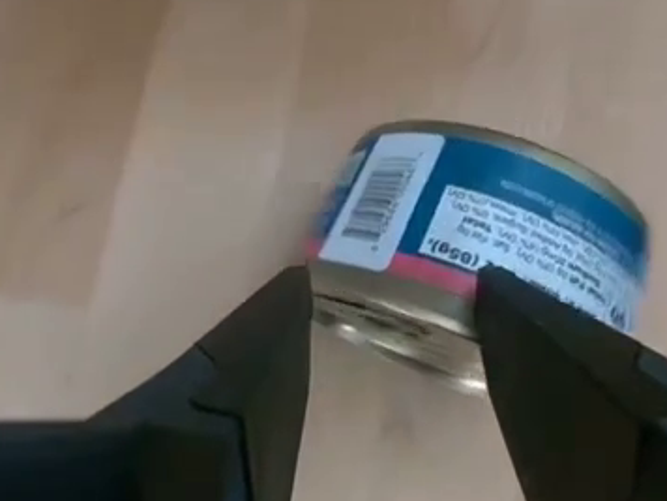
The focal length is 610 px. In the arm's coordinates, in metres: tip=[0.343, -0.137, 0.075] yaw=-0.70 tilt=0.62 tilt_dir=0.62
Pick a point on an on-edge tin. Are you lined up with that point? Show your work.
On-edge tin: at (486, 248)
Where the gripper would land, going straight down: (397, 295)
Error right in the picture ≈ 0.016 m
Error up in the picture ≈ 0.009 m
Picture right, in the arm's axes = (cos(yaw), sin(yaw)) = (cos(-0.70), sin(-0.70)) = (0.765, -0.644)
Picture up, in the arm's axes = (-sin(yaw), cos(yaw)) = (0.644, 0.765)
Move = error right × picture right + error up × picture up = 0.016 × (0.765, -0.644) + 0.009 × (0.644, 0.765) = (0.018, -0.003) m
Target = tip + move = (0.343, -0.137) + (0.018, -0.003) = (0.361, -0.140) m
Length of the move = √(0.018² + (-0.003)²) = 0.018 m
Lined up (within 0.02 m)? 0.018 < 0.02, so yes
